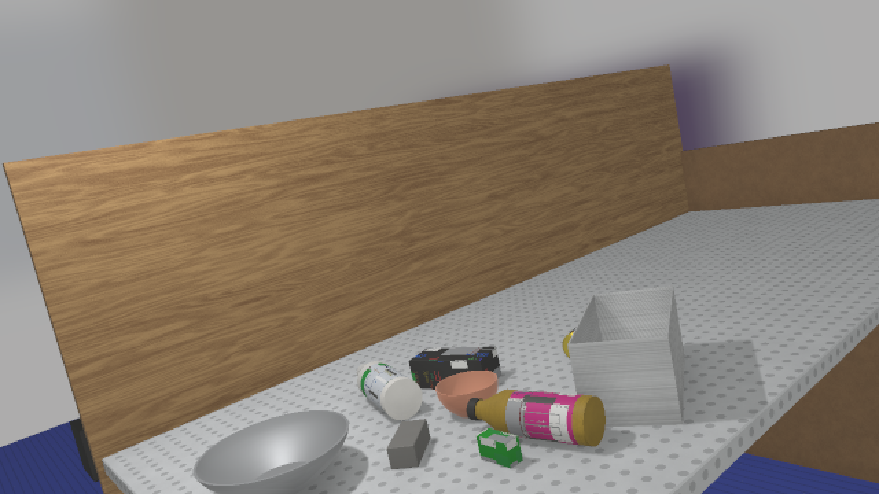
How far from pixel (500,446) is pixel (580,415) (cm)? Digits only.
10.3
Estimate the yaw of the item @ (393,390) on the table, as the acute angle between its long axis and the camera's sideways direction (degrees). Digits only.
65
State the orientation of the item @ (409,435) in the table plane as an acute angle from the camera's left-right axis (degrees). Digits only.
79
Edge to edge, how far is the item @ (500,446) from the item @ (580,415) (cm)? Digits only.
2.1
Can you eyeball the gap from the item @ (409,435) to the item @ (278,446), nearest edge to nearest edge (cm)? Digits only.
5.6
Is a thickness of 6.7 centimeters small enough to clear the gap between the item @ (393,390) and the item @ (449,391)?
No
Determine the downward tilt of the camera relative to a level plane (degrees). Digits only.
8
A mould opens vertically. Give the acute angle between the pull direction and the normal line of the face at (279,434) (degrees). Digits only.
47
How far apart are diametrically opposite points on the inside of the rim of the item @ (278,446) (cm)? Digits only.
19.9
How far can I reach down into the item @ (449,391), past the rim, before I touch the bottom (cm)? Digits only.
4.4
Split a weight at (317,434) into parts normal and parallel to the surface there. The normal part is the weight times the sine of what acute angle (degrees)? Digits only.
47
